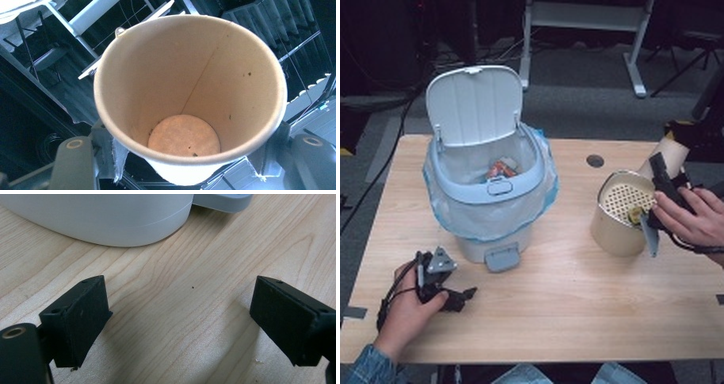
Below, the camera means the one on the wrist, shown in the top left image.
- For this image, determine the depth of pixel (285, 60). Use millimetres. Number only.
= 1878
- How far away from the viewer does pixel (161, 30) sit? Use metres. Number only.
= 0.084
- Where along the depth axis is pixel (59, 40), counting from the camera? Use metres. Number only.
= 1.888
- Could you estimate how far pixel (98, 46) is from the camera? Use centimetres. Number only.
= 193.3
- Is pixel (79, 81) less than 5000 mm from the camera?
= Yes.
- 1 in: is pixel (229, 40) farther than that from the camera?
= Yes.
